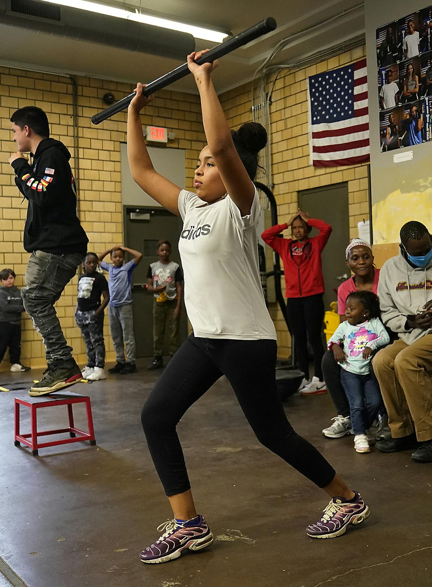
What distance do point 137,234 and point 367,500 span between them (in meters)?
7.23

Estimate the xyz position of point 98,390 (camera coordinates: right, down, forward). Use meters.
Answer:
(-1.26, 1.05, 6.52)

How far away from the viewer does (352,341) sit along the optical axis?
13.5ft

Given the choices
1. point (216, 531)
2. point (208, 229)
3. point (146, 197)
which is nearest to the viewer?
point (208, 229)

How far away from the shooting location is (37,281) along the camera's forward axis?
368cm

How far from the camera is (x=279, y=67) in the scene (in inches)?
345

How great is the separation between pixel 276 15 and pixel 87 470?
6213 mm

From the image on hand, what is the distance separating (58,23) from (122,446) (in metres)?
4.64

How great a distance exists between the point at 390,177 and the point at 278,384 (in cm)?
251

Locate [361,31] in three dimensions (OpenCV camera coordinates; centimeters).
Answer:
(183, -329, 760)

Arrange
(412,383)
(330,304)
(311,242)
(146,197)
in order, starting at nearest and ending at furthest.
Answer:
(412,383), (311,242), (330,304), (146,197)

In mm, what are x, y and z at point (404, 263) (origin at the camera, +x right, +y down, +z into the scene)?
(1234, -195, 3968)

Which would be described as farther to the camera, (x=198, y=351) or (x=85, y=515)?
(x=85, y=515)

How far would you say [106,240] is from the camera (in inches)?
365

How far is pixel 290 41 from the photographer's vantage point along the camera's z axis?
26.8 feet

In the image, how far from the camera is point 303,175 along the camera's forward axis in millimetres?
8660

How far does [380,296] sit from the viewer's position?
4.07 metres

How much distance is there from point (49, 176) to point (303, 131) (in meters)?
5.73

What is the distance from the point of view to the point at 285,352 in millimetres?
8926

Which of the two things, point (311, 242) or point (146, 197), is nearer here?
point (311, 242)

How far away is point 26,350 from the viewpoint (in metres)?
8.60

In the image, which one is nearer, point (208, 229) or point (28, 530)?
point (208, 229)

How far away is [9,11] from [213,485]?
17.2 ft
